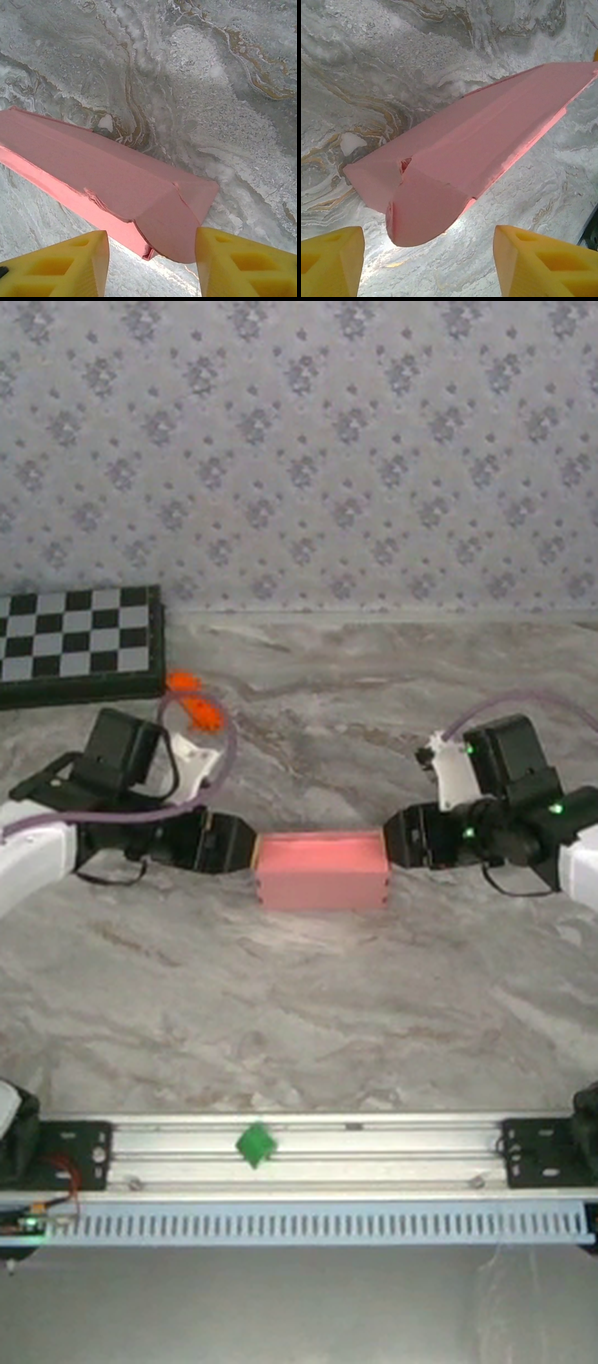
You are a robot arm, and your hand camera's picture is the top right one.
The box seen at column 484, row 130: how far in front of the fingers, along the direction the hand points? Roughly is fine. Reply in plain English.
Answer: Approximately 43 mm.
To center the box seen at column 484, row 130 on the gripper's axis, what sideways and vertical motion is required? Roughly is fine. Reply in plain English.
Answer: 27 mm right and 29 mm up.
